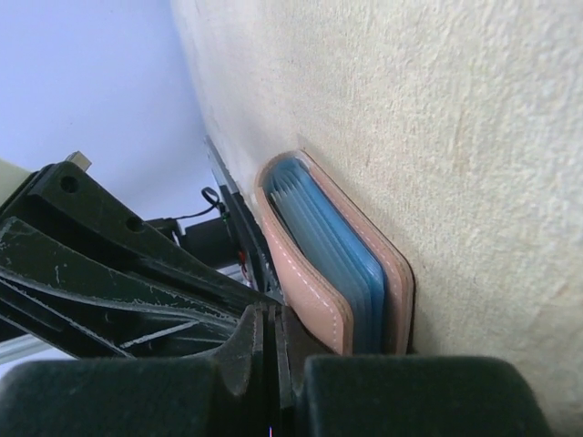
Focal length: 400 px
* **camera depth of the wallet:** 107 mm
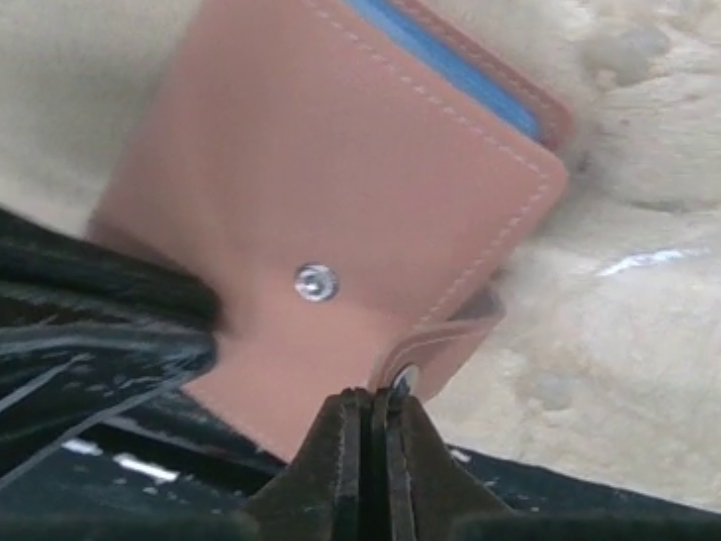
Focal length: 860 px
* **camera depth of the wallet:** 163 mm
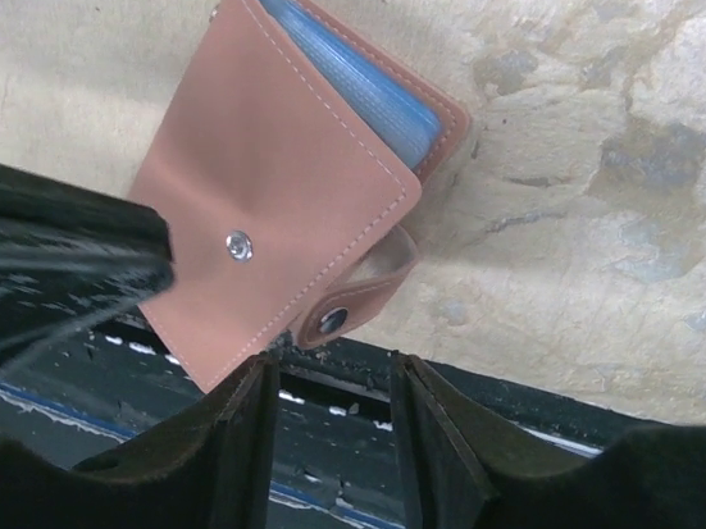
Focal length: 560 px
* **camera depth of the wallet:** 137 mm
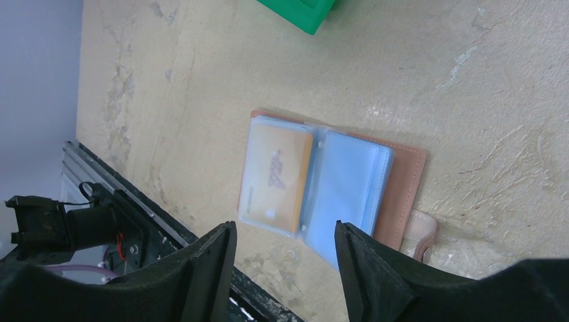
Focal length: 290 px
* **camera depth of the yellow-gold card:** 245 mm
